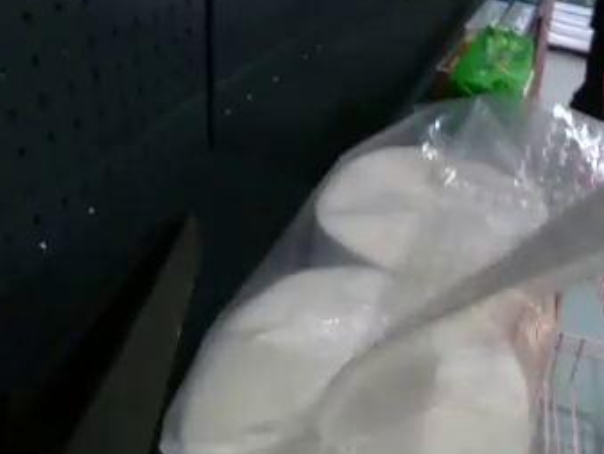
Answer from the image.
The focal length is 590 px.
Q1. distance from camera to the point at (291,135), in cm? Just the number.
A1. 60.1

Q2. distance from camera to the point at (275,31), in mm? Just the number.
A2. 642

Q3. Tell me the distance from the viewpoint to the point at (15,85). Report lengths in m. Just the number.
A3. 0.356

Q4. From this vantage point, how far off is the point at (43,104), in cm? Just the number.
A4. 38.0

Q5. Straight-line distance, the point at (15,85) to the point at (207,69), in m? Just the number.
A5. 0.205

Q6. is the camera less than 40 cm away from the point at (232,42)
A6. nope

